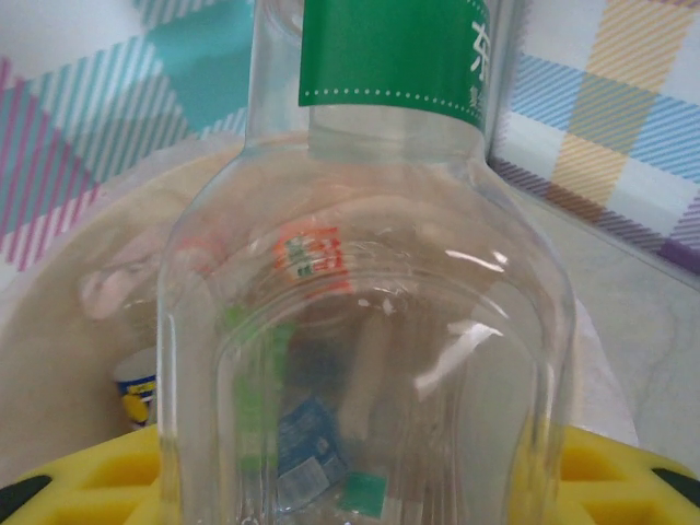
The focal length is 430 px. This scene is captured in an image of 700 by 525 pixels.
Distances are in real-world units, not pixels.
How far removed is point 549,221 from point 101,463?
62.7 centimetres

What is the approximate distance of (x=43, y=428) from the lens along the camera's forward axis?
19.4cm

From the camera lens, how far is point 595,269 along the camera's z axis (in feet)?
1.756

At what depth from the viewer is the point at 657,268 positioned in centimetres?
52.9

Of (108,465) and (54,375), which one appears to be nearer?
(108,465)

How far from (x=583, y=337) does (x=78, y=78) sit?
34.4 cm

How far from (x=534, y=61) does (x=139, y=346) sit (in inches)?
23.14

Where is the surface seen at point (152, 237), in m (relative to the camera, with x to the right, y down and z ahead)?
(-0.119, -0.016, 0.266)

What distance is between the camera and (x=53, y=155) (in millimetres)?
310

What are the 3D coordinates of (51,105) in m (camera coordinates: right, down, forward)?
(-0.201, -0.109, 0.293)

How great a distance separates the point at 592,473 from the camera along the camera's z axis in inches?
2.45

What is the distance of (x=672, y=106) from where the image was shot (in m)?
0.482

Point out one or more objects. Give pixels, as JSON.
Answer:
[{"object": "green-label bottle", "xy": [372, 273]}]

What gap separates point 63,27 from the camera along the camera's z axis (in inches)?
10.82

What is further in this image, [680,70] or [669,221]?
[669,221]

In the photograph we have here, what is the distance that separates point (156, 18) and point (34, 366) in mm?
250

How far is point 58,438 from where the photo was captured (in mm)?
199

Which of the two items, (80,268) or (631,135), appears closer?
(80,268)
